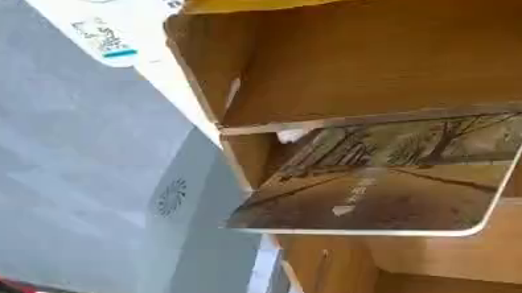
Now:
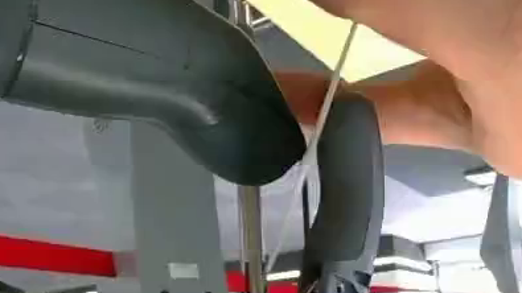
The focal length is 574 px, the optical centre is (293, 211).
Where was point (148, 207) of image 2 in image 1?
out of view
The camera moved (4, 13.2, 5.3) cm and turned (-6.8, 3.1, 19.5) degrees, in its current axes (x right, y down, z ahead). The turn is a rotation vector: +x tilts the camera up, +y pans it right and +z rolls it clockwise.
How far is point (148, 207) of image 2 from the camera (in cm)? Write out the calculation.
In image 1: out of view, so can't triangulate
Estimated depth ≈ 107.1 cm
